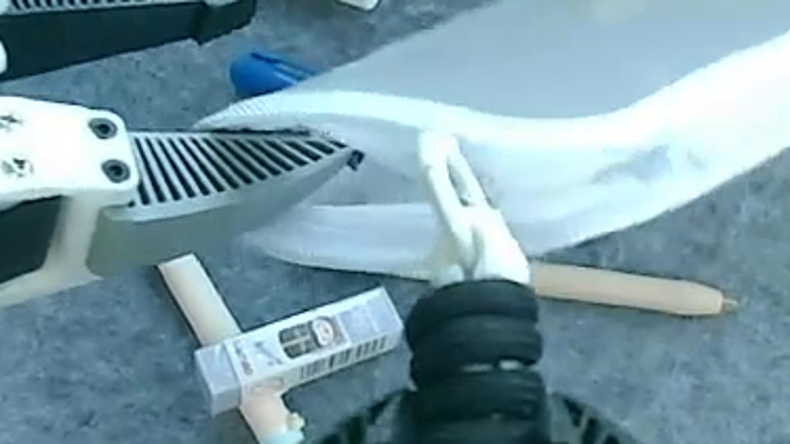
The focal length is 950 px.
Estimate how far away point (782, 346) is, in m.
0.310
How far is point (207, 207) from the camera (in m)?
0.206
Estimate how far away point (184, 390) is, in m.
0.296
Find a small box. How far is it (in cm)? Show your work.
Location: (321, 341)
Endpoints: (290, 319), (311, 381)
Size in pixels = √((311 - 290)² + (381 - 319)²) = 65 px
Physical size ≈ 2.0 cm
Depth = focal length · physical size / size in pixels = 950 · 2.0 / 65 = 29.2 cm
